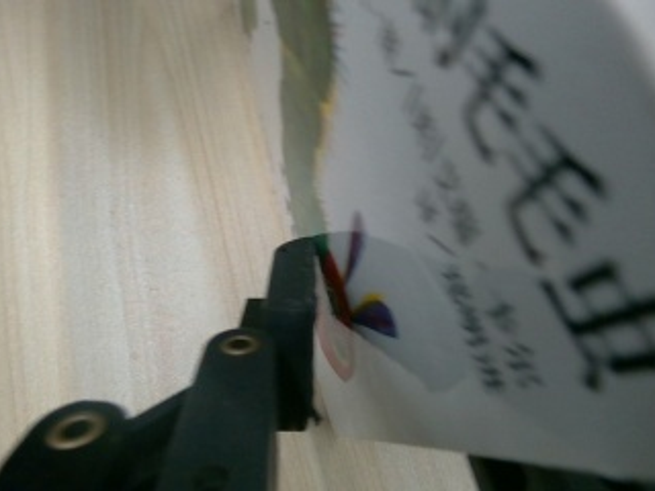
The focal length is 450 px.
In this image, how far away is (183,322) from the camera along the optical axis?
0.458ft

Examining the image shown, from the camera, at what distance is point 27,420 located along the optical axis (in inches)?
4.84

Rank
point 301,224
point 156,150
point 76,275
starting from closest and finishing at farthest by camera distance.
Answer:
point 301,224 < point 76,275 < point 156,150

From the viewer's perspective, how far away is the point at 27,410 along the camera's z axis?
12.4cm

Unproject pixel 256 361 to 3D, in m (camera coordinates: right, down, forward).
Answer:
(-0.011, 0.017, 0.067)

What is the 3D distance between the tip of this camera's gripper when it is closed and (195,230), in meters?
0.065

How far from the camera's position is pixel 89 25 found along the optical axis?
0.587ft

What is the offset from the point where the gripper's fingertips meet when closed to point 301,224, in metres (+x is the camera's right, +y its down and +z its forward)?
(-0.012, -0.012, 0.006)

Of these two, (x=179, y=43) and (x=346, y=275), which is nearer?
(x=346, y=275)

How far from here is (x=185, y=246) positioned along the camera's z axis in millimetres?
149

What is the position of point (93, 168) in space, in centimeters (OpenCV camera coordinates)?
(-8.4, -2.7, 15.5)

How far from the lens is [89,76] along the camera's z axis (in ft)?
0.556

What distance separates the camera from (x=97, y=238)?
146mm

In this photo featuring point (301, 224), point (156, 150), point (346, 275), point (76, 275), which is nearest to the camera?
point (346, 275)

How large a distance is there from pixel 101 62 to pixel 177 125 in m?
0.043

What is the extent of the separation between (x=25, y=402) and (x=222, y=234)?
0.249 feet

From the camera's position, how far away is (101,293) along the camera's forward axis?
5.48 inches

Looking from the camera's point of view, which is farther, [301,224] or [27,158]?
[27,158]

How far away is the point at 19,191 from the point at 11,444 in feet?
0.267

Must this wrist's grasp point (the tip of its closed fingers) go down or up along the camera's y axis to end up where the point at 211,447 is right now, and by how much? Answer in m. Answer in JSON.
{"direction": "down", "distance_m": 0.017}

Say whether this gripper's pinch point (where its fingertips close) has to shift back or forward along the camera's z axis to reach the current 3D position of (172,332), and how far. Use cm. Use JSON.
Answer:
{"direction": "forward", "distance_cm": 2.5}

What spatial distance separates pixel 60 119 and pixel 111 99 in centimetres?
2.0

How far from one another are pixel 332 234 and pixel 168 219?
81 mm

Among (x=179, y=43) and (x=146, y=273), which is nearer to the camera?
(x=146, y=273)

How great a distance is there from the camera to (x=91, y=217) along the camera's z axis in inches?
5.84

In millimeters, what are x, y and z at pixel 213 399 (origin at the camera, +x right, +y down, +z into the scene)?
(-15, 21, 59)

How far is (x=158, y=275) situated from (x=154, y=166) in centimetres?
4.2
